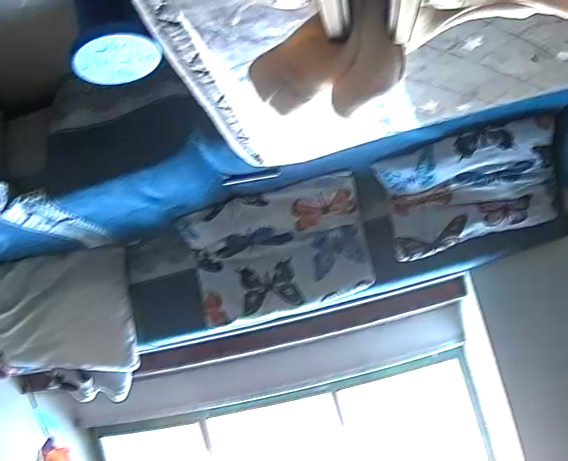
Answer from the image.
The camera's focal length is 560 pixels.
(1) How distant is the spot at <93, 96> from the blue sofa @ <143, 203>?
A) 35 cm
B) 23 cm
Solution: A) 35 cm
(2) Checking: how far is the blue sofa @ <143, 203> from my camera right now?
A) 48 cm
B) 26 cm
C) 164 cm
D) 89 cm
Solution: C) 164 cm
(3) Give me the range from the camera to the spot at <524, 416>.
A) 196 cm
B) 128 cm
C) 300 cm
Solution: A) 196 cm
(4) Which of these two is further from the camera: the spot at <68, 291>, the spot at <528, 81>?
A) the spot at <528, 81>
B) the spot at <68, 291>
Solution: B) the spot at <68, 291>
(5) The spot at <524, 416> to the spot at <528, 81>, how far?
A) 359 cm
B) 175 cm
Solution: B) 175 cm
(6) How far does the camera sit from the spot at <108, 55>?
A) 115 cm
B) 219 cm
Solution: A) 115 cm
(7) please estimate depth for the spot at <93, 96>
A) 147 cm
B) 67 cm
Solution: A) 147 cm
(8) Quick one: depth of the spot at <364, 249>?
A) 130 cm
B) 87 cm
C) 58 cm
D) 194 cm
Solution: D) 194 cm
